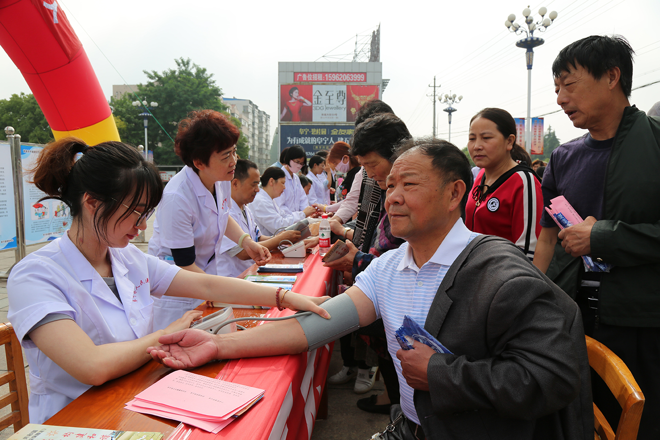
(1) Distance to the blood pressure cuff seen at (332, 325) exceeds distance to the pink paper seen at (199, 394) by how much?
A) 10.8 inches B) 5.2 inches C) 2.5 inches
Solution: A
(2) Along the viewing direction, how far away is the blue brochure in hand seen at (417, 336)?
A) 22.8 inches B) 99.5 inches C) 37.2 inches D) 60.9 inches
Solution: C
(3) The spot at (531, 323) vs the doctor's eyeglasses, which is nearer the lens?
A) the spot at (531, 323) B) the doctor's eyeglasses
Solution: A
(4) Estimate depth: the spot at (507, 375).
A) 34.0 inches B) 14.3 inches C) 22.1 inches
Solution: A
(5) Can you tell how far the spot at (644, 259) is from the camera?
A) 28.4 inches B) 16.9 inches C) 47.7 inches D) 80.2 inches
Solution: C
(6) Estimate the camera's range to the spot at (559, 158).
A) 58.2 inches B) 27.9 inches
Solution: A
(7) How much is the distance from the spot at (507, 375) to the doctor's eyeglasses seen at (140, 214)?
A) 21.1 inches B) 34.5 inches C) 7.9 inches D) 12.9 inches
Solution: B
